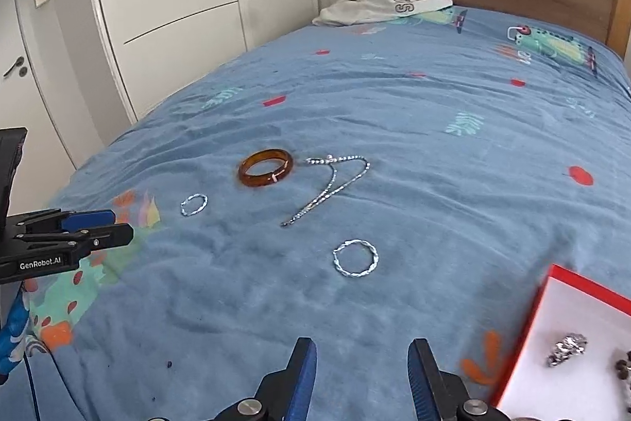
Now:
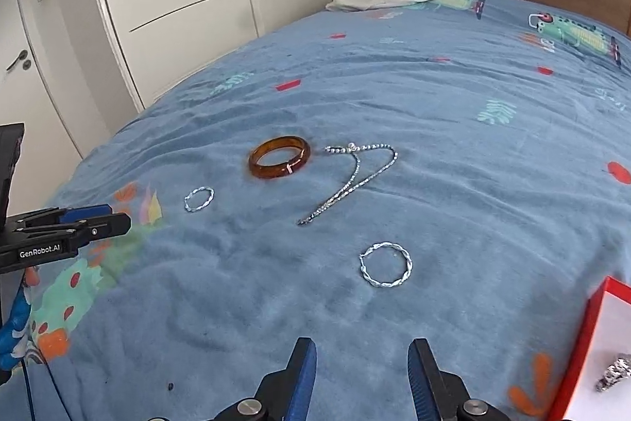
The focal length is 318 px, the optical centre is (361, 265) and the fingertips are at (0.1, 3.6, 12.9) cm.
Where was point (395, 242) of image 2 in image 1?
[364, 239]
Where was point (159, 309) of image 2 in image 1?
[158, 300]
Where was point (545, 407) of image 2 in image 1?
[495, 377]
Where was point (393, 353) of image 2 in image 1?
[360, 330]
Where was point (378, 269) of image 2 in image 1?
[349, 262]
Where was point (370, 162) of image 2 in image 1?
[345, 172]
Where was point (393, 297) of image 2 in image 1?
[361, 285]
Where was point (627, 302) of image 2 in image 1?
[577, 288]
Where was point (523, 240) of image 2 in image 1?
[478, 237]
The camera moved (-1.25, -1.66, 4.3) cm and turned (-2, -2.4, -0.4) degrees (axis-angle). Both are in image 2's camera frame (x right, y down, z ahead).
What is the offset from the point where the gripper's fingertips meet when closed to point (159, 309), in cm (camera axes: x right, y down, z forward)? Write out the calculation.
In image 1: (158, 300)
Lens distortion: too large to triangulate
Depth ~ 25.6 cm
Right of the camera ~ -19.2 cm
Down from the camera ~ 4.2 cm
Offset = (right, down, depth) - fingertips = (-19.2, 4.2, 25.6) - (0.1, 3.6, 12.9) = (-19.3, 0.6, 12.7) cm
Would closing now pinch that exact spot? no
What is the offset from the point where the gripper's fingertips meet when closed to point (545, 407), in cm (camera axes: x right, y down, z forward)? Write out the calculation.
In image 1: (495, 377)
Lens distortion: too large to triangulate
Depth ~ 17.4 cm
Right of the camera ~ 12.5 cm
Down from the camera ~ 9.6 cm
Offset = (right, down, depth) - fingertips = (12.5, 9.6, 17.4) - (0.1, 3.6, 12.9) = (12.4, 6.0, 4.5) cm
Would closing now pinch that exact spot? no
